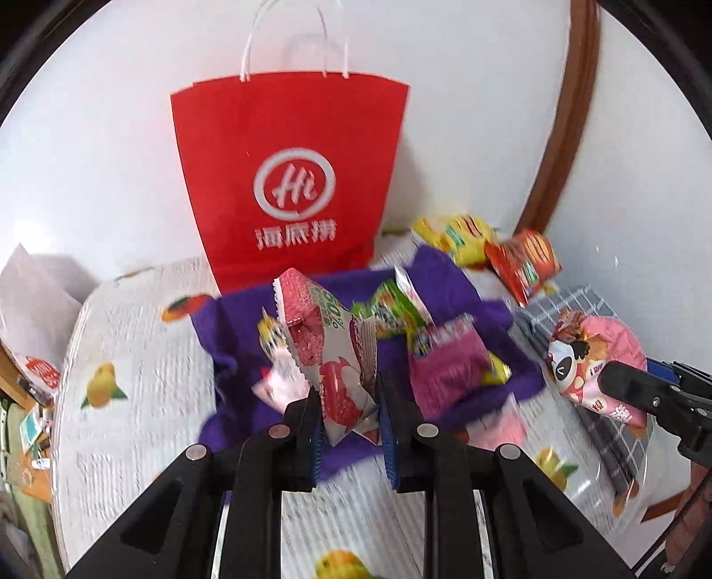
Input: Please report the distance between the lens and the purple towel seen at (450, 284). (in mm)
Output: 364 millimeters
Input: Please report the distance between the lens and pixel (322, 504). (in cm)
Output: 19.4 centimeters
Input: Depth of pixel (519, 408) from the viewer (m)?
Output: 0.267 meters
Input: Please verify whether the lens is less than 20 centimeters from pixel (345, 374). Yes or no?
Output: yes
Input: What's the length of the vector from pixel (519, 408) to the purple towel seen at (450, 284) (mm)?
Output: 192 millimeters
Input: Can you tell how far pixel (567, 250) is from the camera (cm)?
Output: 51.0 centimeters
